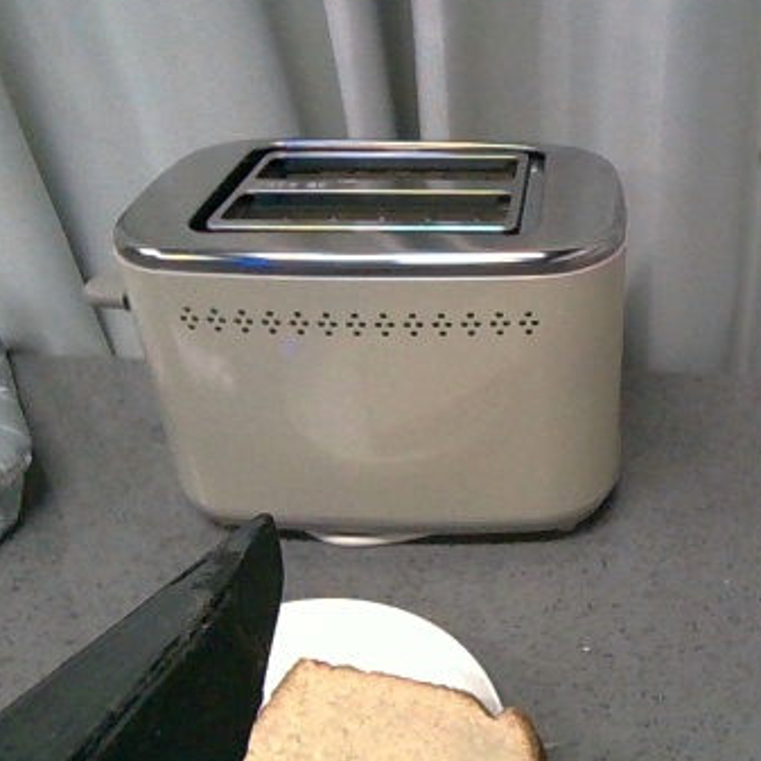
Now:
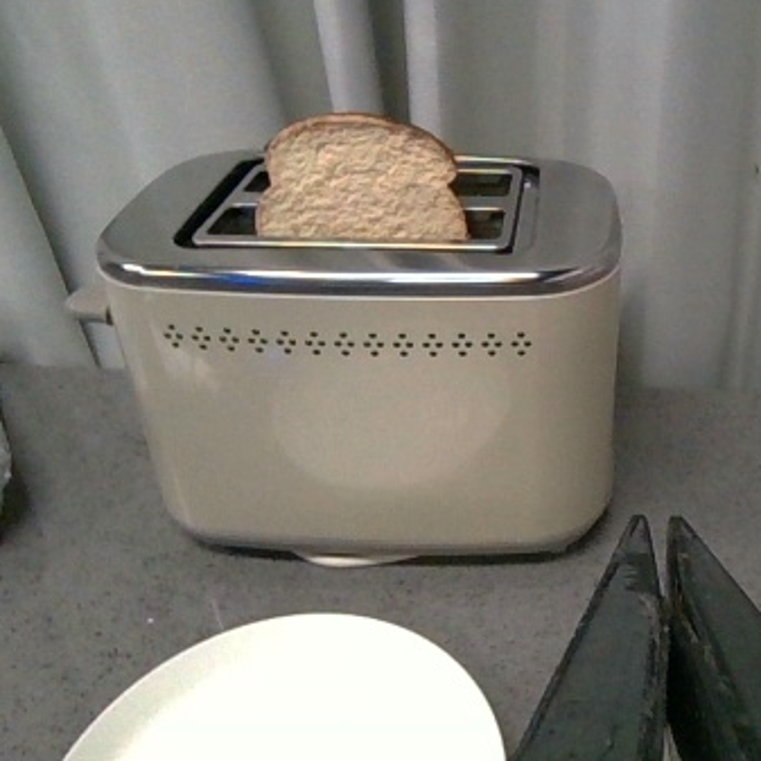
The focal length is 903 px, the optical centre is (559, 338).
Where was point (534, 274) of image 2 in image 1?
[540, 254]
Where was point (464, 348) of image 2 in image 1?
[472, 328]
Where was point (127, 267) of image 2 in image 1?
[144, 251]
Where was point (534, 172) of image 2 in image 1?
[540, 157]
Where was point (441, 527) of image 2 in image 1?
[452, 505]
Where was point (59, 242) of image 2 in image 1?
[75, 234]
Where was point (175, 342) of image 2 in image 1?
[190, 324]
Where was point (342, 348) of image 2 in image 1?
[353, 329]
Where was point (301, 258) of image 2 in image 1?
[312, 241]
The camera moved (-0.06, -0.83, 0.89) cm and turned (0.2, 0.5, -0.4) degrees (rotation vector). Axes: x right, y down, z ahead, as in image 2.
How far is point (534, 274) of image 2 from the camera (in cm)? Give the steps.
In image 1: (540, 254)
Lens distortion: small
Corrected for the turn = (540, 254) rotated by (-0.2, -0.5, 0.4) degrees = (533, 257)
Disparity in y = 257 - 274 = -17 px
Pixels from centre = 257 - 338 = -81 px
Depth = (focal length * move down - pixels from centre * move ahead) / disparity = (903 * (-0.83) - (-81) * 0.89) / (-17) = (-749.49 - (-72.09)) / (-17) = -677.4 / (-17) = 39.8 cm
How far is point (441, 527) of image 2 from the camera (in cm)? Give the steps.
In image 1: (452, 505)
Lens distortion: small
Corrected for the turn = (452, 505) rotated by (-0.2, -0.5, 0.4) degrees = (443, 508)
Disparity in y = 508 - 527 = -19 px
Pixels from centre = 508 - 338 = 170 px
Depth = (focal length * move down - pixels from centre * move ahead) / disparity = (903 * (-0.83) - 170 * 0.89) / (-19) = (-749.49 - 151.3) / (-19) = -900.79 / (-19) = 47.4 cm
